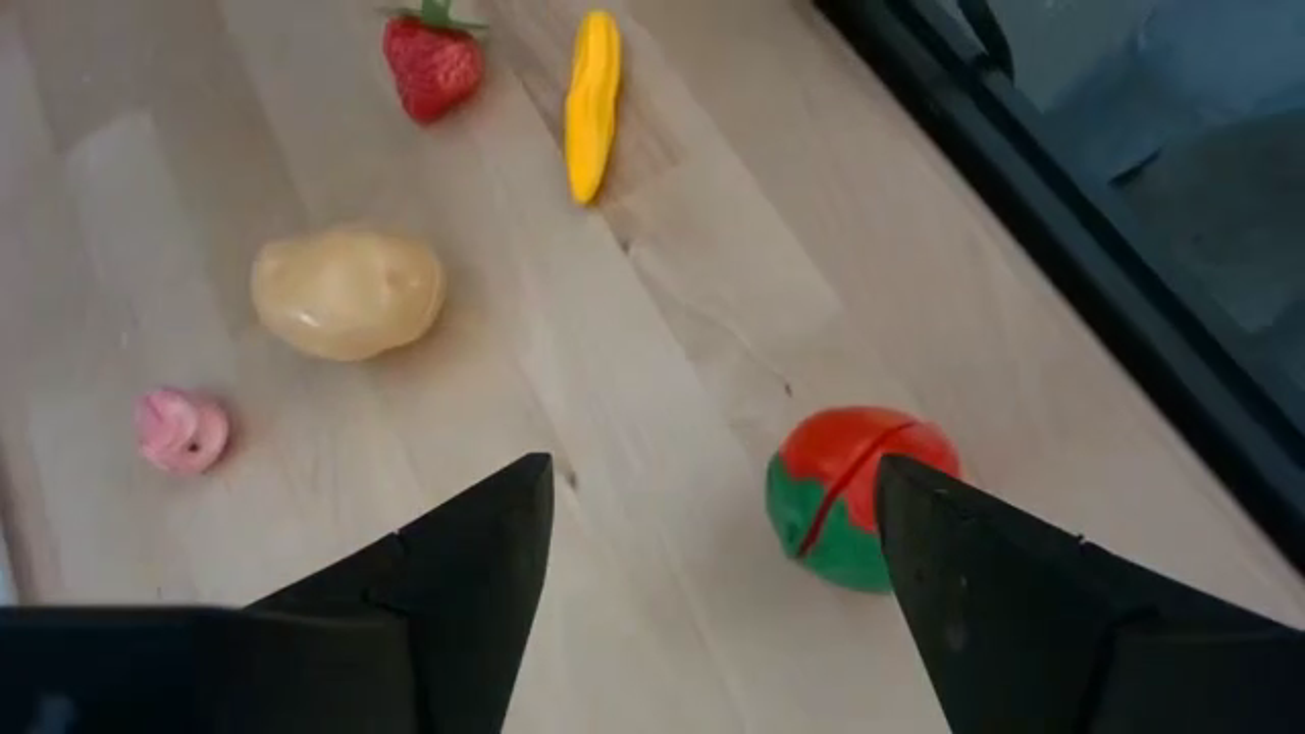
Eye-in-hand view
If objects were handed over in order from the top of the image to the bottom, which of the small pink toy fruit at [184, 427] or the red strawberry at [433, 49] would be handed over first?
the red strawberry
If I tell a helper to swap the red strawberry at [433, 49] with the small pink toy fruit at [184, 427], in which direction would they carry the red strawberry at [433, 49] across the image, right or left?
left
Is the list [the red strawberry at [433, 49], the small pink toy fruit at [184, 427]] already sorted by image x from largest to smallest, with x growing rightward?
yes
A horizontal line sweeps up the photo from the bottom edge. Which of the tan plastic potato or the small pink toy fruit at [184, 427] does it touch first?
the small pink toy fruit
